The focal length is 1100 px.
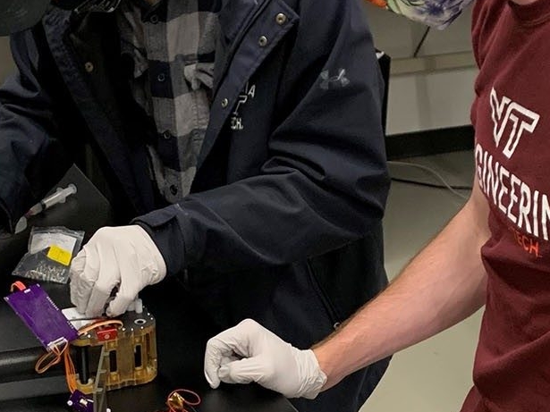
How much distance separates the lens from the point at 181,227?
4.36 ft

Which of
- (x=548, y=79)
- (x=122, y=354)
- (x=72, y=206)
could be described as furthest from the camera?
(x=72, y=206)

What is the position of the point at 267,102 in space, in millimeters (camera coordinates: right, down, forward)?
(-10, -133, 1416)

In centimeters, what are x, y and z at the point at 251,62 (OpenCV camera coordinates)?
(-3, -18, 137)

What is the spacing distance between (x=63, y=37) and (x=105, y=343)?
0.54 m

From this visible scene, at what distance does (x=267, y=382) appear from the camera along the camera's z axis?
122 centimetres

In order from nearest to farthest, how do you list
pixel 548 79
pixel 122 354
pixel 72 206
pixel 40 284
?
pixel 548 79 → pixel 122 354 → pixel 40 284 → pixel 72 206

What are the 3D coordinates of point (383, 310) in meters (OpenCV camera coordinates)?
(0.13, 0.13, 1.34)

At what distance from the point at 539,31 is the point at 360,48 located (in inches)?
15.7

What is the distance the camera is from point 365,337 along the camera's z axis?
133cm

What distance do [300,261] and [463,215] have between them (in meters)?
0.23

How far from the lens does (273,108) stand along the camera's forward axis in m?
1.43

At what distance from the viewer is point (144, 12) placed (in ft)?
4.89

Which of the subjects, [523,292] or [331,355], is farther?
[331,355]

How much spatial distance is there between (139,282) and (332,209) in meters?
0.26

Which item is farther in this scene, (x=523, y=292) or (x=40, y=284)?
(x=40, y=284)

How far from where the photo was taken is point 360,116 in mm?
1391

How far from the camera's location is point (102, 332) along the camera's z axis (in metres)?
1.18

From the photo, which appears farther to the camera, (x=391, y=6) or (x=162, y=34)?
(x=162, y=34)

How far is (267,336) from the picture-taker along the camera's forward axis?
4.11ft

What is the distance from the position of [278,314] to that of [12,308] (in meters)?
0.35

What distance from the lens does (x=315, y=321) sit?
151 cm

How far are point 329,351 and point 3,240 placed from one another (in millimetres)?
537
